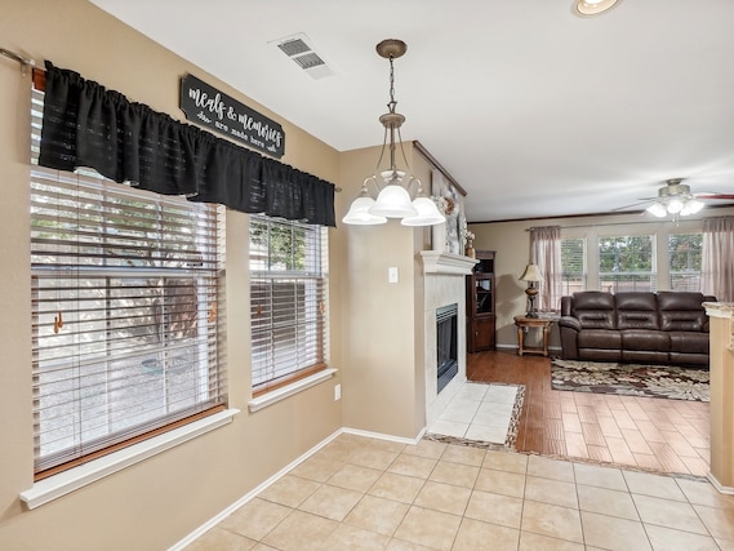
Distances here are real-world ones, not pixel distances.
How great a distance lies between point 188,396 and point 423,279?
1.92 m

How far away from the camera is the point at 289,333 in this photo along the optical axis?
2782 mm

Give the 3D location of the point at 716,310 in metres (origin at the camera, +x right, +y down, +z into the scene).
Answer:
(2.13, 0.21, 2.27)

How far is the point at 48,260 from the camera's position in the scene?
1.50 meters

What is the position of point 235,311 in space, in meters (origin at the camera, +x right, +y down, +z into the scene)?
(-0.75, 0.21, 2.24)

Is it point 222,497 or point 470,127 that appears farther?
point 470,127

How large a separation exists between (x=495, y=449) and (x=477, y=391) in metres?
1.50

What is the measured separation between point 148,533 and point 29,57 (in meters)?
1.96

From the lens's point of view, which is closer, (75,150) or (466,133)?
(75,150)

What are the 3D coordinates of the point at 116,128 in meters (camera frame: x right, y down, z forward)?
(-1.00, -0.59, 1.60)

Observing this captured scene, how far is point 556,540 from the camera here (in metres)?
1.88

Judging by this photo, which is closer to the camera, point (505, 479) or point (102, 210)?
point (102, 210)

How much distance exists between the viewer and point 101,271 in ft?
5.39

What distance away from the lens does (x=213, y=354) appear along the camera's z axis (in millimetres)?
2172

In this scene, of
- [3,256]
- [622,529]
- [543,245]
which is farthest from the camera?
[543,245]

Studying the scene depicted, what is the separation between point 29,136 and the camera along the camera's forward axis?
141 cm

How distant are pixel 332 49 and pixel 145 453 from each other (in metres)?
2.02

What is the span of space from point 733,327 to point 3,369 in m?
3.44

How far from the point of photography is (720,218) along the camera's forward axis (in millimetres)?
5567

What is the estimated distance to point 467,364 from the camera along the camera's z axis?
5698 millimetres

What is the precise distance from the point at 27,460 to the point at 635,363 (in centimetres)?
650

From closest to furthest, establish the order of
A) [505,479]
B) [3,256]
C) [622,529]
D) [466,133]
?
[3,256] → [622,529] → [505,479] → [466,133]

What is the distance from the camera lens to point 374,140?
9.84 ft
